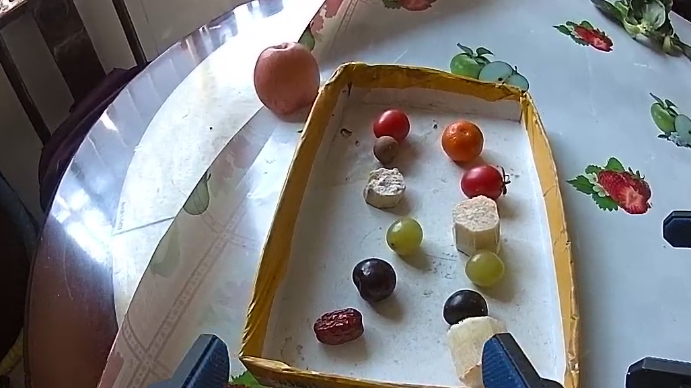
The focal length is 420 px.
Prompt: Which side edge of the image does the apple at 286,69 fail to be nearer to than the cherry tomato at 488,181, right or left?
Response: right

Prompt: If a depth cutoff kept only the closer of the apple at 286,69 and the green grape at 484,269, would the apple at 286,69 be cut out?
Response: yes

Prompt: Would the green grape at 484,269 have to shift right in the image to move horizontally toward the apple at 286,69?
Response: no

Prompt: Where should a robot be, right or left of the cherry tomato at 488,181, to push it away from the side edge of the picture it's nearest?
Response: right

